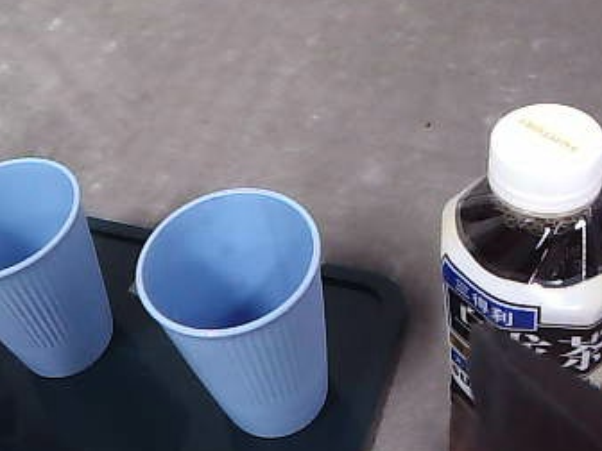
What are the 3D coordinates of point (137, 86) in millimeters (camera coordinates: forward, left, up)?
(620, 129, 109)

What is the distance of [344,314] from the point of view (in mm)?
454

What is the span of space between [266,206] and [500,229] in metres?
0.147

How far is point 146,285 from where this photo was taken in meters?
0.354

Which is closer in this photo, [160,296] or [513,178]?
[513,178]

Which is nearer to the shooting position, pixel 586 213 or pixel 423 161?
pixel 586 213

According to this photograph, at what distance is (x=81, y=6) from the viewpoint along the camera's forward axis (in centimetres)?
71.3

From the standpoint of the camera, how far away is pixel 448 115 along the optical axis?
1.806 feet

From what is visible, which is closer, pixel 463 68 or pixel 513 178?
pixel 513 178

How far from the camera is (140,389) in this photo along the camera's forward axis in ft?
1.432

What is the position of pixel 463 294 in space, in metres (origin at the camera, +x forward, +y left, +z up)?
(0.265, -0.051, -0.021)

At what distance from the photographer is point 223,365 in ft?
1.143

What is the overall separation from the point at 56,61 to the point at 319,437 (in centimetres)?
41.0

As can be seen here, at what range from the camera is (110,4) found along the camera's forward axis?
70.5 centimetres

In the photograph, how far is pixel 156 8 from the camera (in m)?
0.692

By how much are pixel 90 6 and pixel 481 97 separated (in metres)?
0.366

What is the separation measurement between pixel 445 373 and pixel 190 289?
0.136 metres

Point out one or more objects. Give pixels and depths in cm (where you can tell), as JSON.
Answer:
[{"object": "cups", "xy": [17, 265]}, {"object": "tray", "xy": [344, 450], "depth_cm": 40.1}]
